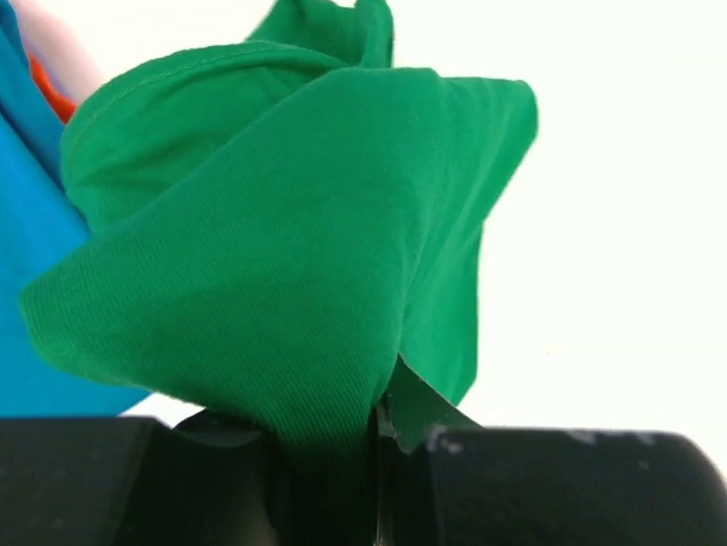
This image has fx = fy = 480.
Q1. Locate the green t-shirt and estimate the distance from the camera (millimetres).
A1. (x=285, y=239), 91 mm

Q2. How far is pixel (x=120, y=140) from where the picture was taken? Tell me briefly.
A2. Relative to the camera, pixel (x=120, y=140) sits at a depth of 136 mm.

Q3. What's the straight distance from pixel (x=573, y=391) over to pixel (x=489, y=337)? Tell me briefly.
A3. The distance from pixel (x=573, y=391) to pixel (x=489, y=337) is 76 mm.

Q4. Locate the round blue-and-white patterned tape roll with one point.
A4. This photo doesn't show any round blue-and-white patterned tape roll.

